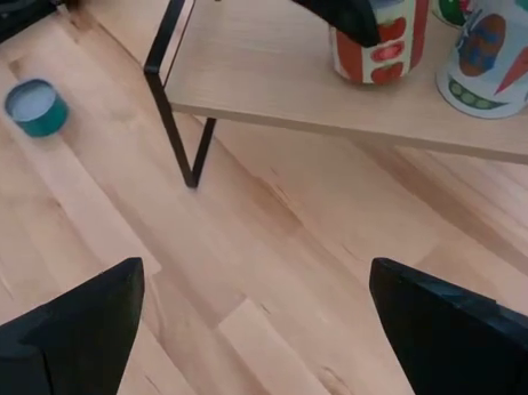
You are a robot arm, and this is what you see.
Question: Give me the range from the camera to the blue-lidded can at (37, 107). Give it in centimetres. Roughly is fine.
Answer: about 44 cm

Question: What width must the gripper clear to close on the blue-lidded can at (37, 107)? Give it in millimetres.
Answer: about 72 mm

